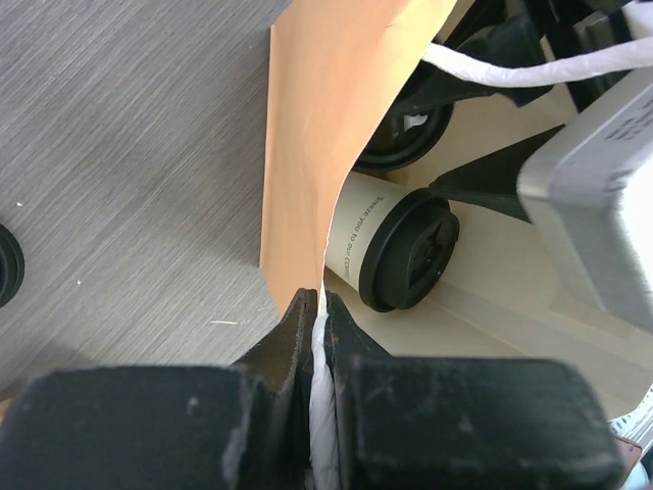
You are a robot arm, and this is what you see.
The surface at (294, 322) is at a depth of 0.107 m.
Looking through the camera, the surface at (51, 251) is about 0.317 m away.
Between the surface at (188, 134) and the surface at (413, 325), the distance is 0.235 m.
